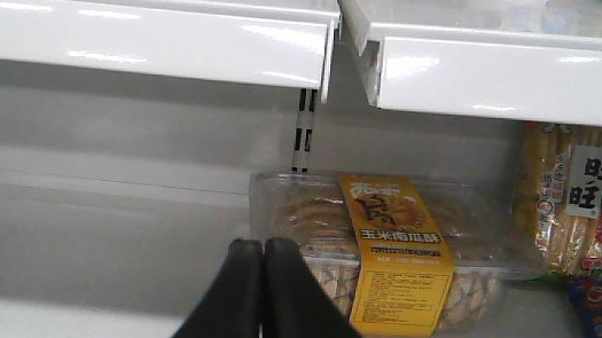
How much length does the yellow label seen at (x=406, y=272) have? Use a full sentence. End to end, the yellow label seen at (x=406, y=272) spans about 154 mm.
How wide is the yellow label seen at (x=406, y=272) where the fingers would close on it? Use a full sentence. The yellow label seen at (x=406, y=272) is approximately 73 mm in width.
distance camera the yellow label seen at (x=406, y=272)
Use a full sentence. The scene depth at the yellow label seen at (x=406, y=272) is 442 mm.
